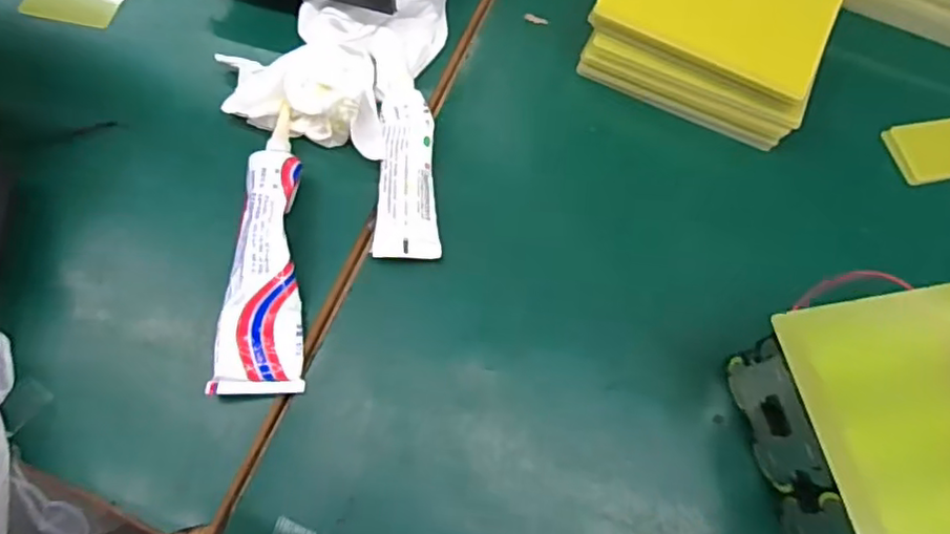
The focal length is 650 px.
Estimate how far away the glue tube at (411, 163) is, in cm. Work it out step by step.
Edge pixels: (411, 86), (410, 261)
Actual size ≈ 10.6 cm
Size in pixels = √((411 - 410)² + (261 - 86)²) = 175 px
Distance from the camera = focal length · actual size / size in pixels = 650 · 10.6 / 175 = 39.4 cm
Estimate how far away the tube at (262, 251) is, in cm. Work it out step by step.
Edge pixels: (282, 105), (282, 396)
Actual size ≈ 16.5 cm
Size in pixels = 396 - 105 = 291 px
Distance from the camera = focal length · actual size / size in pixels = 650 · 16.5 / 291 = 36.9 cm
